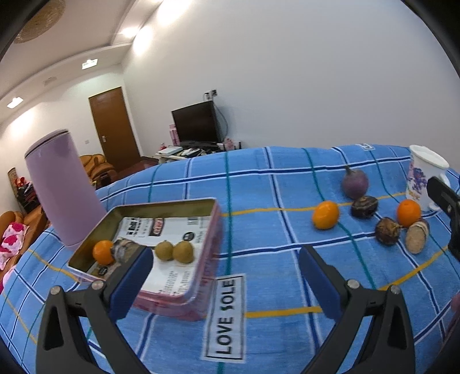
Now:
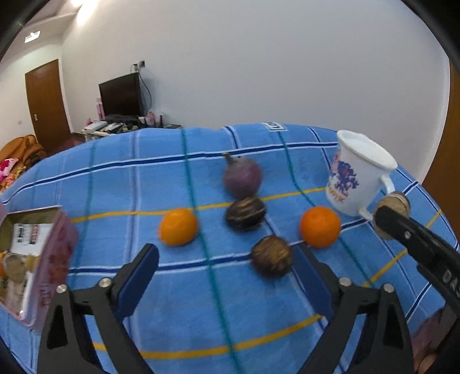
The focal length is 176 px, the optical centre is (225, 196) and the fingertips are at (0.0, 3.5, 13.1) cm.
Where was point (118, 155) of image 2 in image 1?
[255, 164]
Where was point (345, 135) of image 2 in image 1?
[415, 149]
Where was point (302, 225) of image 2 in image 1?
[398, 213]
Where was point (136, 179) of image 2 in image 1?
[275, 185]
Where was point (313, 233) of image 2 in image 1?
[406, 216]
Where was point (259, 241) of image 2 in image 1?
[378, 222]
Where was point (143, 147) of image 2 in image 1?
[276, 160]
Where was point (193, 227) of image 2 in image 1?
[336, 216]
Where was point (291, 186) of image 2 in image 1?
[383, 191]
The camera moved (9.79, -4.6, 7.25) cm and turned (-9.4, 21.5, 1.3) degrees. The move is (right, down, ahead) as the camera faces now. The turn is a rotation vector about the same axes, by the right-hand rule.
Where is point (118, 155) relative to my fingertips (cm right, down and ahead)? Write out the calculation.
In image 1: (255, 164)
Lens distortion: too large to triangulate
Estimated depth ≈ 22.8 cm
Right of the camera ≈ -16.5 cm
Down from the camera ≈ -6.4 cm
Offset = (right, down, depth) − fingertips = (-16.5, -6.4, 22.8) − (0.0, 3.5, 13.1) = (-16.5, -9.9, 9.7) cm
If I closed now, would that point be between the fingertips? no
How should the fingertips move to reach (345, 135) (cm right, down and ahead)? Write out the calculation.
In image 1: (415, 149)
Lens distortion: too large to triangulate
Estimated depth ≈ 19.3 cm
Right of the camera ≈ 16.7 cm
Down from the camera ≈ -8.5 cm
Offset = (right, down, depth) − fingertips = (16.7, -8.5, 19.3) − (0.0, 3.5, 13.1) = (16.7, -12.0, 6.2) cm
If I closed now, would that point be between the fingertips? no
